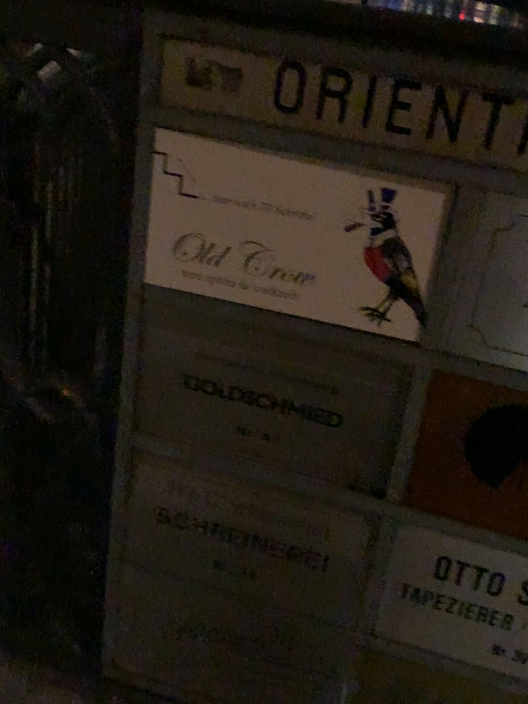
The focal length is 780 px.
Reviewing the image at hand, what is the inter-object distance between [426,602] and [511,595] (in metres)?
0.10

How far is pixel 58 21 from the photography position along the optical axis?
838 mm

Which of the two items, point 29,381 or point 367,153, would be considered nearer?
point 367,153

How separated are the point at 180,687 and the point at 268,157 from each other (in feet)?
2.58

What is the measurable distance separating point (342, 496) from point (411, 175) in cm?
40

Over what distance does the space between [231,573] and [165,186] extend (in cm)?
52

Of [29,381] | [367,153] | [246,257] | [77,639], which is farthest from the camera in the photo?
[77,639]

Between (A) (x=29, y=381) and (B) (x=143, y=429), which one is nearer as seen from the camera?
(B) (x=143, y=429)

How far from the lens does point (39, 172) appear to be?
1701 mm

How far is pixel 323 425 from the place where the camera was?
931 millimetres

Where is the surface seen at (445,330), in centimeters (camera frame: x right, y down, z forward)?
(19, -2, 83)

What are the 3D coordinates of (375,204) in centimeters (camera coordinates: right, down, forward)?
(12, -15, 80)

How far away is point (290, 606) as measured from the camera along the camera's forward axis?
1043 mm

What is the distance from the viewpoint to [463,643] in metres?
0.98

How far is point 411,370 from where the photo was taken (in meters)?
0.86

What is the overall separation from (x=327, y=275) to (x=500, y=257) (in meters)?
0.18

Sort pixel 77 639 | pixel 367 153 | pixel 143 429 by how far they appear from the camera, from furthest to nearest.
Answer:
pixel 77 639, pixel 143 429, pixel 367 153

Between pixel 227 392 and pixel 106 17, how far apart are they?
445 millimetres

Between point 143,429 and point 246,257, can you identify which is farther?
point 143,429

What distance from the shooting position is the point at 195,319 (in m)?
0.91

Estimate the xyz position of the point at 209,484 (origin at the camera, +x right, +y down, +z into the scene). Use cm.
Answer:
(-7, 17, 101)

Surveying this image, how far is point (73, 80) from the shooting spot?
0.90m

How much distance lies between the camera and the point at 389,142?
0.76 metres
